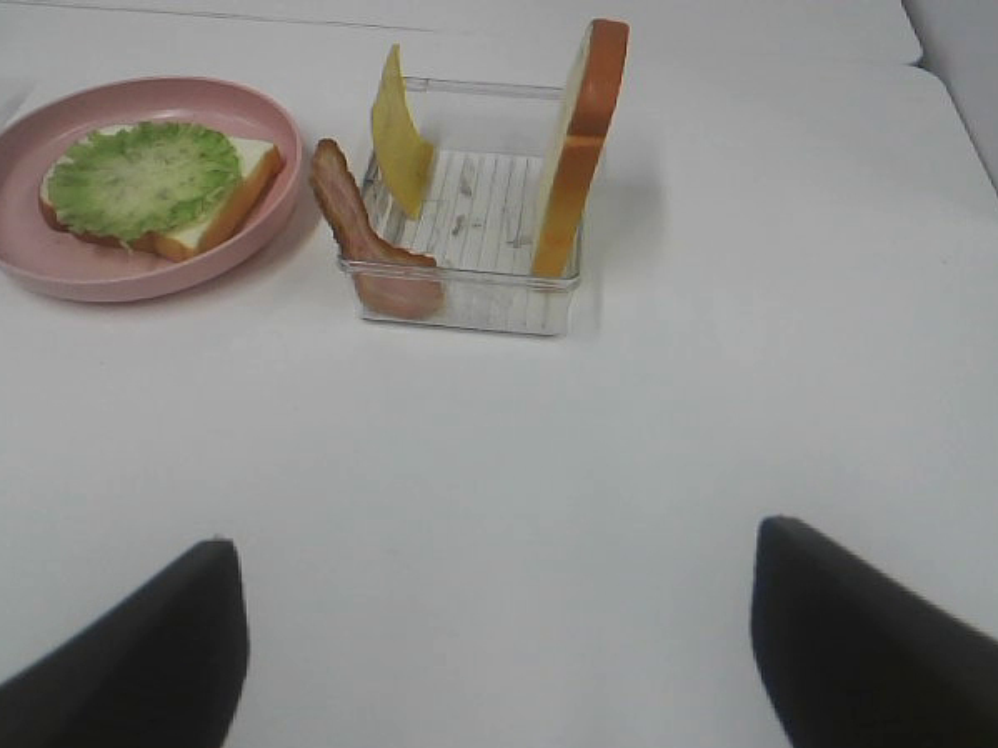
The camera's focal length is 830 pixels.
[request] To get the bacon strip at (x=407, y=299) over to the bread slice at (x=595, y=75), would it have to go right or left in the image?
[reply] Right
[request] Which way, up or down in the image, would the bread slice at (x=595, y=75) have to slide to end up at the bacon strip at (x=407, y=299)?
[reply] Down
